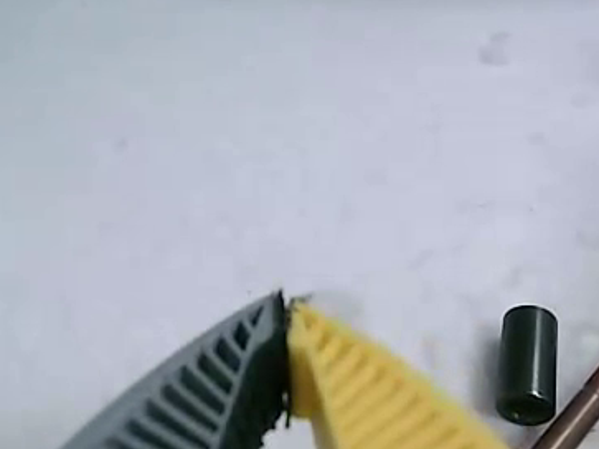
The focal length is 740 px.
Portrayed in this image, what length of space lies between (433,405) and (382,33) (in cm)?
30.1

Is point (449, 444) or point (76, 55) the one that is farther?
point (76, 55)

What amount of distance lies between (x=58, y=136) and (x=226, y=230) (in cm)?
9.8

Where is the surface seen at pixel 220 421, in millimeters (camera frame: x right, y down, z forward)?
(-10, 26, 100)

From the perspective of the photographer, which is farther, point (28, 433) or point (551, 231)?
point (551, 231)

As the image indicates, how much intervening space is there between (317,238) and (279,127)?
6.9 cm

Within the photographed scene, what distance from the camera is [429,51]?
0.366 m

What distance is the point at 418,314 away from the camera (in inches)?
10.07

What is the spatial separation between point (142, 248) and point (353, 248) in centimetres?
7.9

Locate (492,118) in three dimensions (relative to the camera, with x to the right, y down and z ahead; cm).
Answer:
(8.7, -4.8, 32.9)

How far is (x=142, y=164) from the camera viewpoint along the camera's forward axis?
12.42 inches

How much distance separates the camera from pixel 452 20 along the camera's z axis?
38.5cm

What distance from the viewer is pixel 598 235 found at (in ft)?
0.911

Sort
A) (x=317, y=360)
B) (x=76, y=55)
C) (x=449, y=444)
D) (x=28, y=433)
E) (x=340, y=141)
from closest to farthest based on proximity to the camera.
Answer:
1. (x=449, y=444)
2. (x=317, y=360)
3. (x=28, y=433)
4. (x=340, y=141)
5. (x=76, y=55)

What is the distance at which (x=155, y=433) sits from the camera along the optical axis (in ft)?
0.318

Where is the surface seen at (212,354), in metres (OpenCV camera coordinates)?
(-0.013, 0.019, 0.114)

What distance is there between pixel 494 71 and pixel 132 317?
206 millimetres

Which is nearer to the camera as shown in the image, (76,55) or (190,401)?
(190,401)

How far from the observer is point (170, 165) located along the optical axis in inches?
12.36

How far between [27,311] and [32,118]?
0.112m

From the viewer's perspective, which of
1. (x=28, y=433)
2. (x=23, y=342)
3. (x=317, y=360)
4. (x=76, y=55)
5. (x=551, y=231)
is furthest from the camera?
(x=76, y=55)

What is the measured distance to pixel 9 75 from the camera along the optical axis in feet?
1.201

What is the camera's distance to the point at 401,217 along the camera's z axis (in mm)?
288
